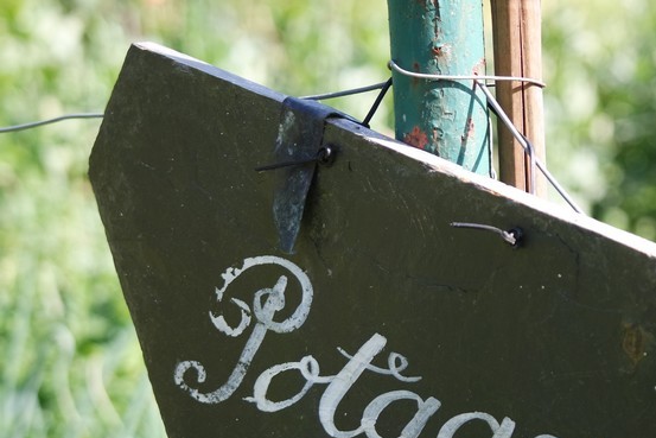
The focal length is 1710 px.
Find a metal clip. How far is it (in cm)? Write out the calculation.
Location: (298, 163)
Endpoints: (281, 249), (310, 101)
Span in pixels = √((310 − 281)² + (249 − 101)²) = 151 px
True span ≈ 6.0 cm
Depth = focal length × true span ÷ span in pixels = 1710 × 6.0 ÷ 151 = 67.9 cm
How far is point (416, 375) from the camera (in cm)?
68.2
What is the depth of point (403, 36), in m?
0.711
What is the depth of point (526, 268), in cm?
65.3
